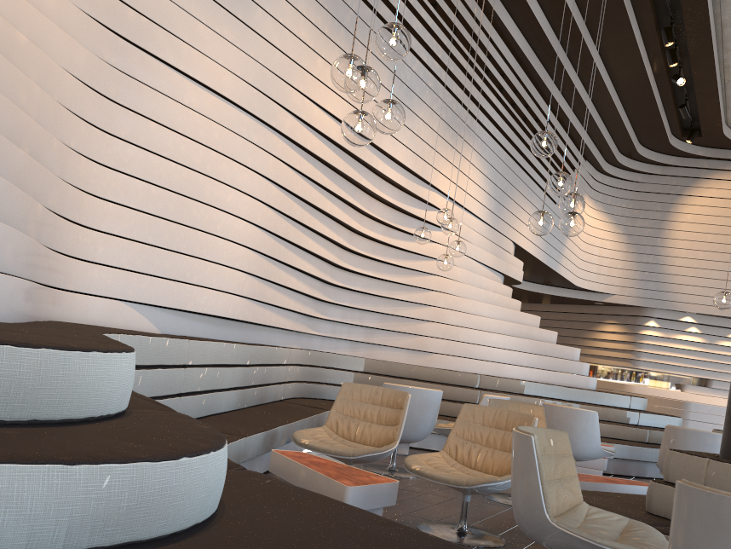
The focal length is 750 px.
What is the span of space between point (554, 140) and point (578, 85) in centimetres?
766

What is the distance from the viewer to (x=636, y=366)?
16.2 metres

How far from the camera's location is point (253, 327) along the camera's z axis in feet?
21.0

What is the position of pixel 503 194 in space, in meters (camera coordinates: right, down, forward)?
(1.88, -1.08, 10.55)

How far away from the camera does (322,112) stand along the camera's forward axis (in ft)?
20.6

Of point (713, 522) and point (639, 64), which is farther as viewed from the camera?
point (639, 64)

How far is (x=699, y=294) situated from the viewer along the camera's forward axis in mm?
15427

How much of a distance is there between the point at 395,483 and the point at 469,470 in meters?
0.98

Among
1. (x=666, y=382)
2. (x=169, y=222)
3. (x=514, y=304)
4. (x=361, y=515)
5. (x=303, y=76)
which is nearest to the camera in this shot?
(x=361, y=515)

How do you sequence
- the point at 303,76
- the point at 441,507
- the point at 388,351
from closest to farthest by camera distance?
the point at 441,507, the point at 303,76, the point at 388,351

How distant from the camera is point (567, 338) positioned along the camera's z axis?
17.6 m

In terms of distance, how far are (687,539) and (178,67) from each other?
3.86m

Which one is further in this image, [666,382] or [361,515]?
[666,382]

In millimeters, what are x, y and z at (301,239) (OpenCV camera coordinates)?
(-557, -300, 6535)

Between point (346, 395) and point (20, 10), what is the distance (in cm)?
300

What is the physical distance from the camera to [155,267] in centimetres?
462

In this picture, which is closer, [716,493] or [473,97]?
[716,493]

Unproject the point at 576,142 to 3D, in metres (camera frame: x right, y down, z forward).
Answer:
(3.78, -2.34, 13.98)

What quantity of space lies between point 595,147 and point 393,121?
11700mm

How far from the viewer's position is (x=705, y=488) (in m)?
2.10

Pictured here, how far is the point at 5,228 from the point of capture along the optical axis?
8.72 feet

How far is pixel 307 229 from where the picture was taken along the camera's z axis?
6649 millimetres

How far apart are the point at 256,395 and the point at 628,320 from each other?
38.8ft
